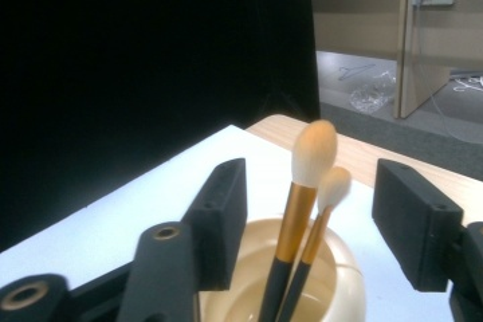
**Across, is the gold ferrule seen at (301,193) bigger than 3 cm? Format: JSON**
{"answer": false}

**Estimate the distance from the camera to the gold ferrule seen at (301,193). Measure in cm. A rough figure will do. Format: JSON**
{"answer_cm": 16}

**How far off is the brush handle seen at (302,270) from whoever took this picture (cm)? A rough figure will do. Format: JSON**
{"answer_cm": 16}

